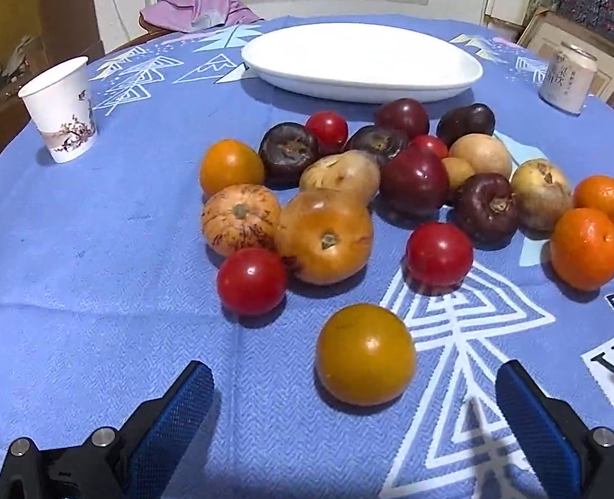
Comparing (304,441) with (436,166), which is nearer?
(304,441)

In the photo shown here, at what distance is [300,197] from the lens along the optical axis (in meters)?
0.153

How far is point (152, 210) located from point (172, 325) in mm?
88

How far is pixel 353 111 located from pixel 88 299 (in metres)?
0.247

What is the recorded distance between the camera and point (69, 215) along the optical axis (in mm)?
210

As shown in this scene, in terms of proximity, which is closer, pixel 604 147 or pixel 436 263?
pixel 436 263

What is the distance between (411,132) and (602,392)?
199 mm

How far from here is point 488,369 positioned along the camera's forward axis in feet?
0.425

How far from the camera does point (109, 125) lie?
30.2 cm

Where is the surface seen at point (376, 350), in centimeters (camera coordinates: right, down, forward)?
(2.2, 3.3, 10.8)

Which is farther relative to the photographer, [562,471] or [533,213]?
[533,213]

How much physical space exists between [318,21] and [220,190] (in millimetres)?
500

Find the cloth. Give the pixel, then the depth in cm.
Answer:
(78,292), 16.6 cm

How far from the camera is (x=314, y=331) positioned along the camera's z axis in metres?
0.149

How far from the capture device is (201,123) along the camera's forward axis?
0.280m

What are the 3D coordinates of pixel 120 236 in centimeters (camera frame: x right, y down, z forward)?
(-11.7, -1.0, 19.3)

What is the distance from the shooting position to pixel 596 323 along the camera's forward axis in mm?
137

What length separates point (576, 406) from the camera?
109mm
